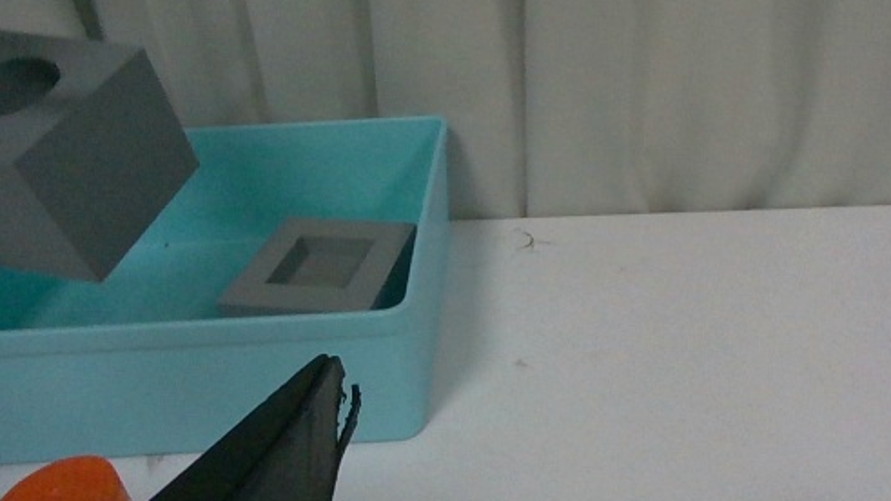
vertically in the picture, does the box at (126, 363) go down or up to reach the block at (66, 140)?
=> up
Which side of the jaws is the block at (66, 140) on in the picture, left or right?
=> left
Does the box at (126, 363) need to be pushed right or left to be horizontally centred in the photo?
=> right
